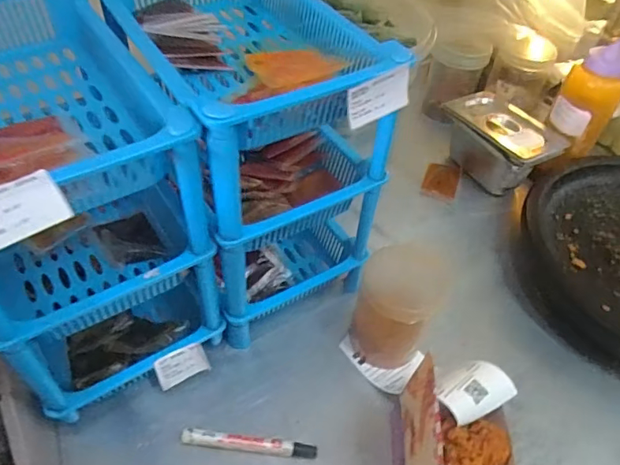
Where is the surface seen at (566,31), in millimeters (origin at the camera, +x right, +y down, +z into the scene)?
(472, -370, 906)

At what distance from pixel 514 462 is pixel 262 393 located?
0.285 meters

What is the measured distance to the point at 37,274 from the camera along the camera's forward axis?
1.624 feet

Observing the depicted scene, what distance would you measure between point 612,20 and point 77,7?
94.5cm

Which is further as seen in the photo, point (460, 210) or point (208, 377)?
point (460, 210)

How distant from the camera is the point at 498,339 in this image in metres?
0.621

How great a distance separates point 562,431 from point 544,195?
0.318 metres

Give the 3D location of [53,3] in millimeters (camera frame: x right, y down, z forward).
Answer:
(-262, -234, 503)

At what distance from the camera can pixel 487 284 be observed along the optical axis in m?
0.674

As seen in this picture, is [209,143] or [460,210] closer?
[209,143]

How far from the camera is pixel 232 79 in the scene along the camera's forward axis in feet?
1.612

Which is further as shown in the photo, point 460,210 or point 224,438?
point 460,210

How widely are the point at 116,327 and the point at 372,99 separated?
40.7 centimetres

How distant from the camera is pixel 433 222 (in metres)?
0.759

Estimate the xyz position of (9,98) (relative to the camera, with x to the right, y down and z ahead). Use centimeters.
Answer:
(-28.5, -12.7, 46.7)

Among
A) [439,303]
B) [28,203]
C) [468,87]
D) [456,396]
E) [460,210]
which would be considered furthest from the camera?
[468,87]

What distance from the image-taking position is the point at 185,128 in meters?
0.363

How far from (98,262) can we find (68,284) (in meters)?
0.035

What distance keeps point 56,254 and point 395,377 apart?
39.7 centimetres

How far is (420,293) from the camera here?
64.8cm

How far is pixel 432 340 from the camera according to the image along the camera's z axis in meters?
0.617

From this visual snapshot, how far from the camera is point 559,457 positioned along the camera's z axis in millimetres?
535

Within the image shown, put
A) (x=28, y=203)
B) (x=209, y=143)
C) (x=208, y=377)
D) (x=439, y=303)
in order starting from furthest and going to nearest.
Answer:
(x=439, y=303)
(x=208, y=377)
(x=209, y=143)
(x=28, y=203)
